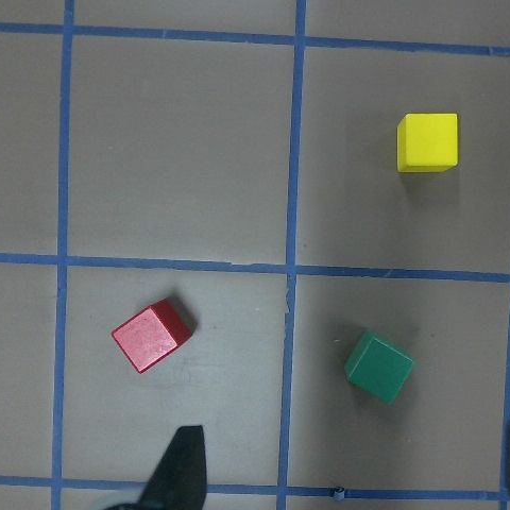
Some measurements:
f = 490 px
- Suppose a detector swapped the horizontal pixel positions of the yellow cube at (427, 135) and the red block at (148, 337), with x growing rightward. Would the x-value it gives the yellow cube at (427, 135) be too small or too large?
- too small
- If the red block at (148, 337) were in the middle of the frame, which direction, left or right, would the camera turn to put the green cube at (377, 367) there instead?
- right
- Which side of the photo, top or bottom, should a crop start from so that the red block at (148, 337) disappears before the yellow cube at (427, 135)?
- bottom
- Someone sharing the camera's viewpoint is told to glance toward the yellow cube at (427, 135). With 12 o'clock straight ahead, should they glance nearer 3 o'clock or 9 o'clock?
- 3 o'clock
